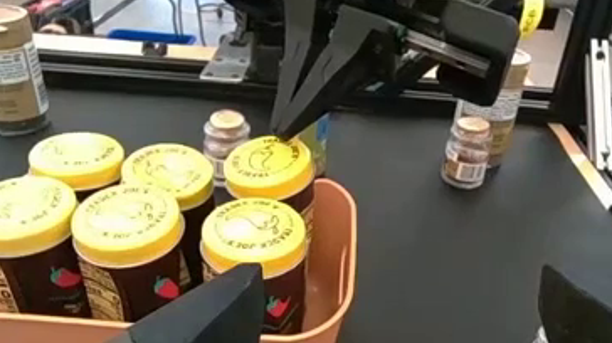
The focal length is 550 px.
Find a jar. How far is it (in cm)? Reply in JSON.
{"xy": [268, 170], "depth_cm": 29.3}
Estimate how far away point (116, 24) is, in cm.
321.9
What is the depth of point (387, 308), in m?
0.376
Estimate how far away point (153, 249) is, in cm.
24.6
